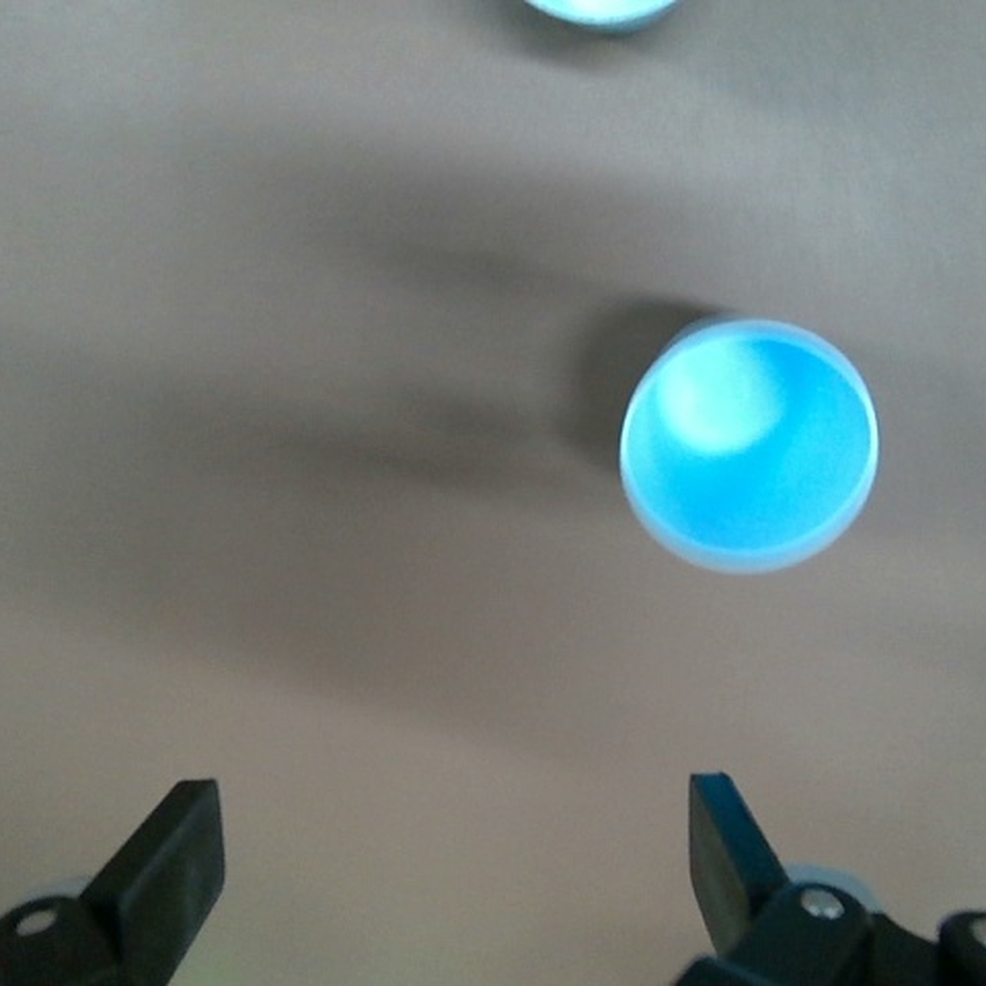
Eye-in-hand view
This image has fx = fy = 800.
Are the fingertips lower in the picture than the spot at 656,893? No.
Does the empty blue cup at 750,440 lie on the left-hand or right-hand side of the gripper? Hmm, right.
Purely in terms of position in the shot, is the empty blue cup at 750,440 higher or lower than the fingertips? The empty blue cup at 750,440 is higher in the shot.
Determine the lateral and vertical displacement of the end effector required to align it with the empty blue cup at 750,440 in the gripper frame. You'd move 4.3in to the right and 2.5in up.
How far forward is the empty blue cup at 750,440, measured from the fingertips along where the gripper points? That'd be 6.5in.
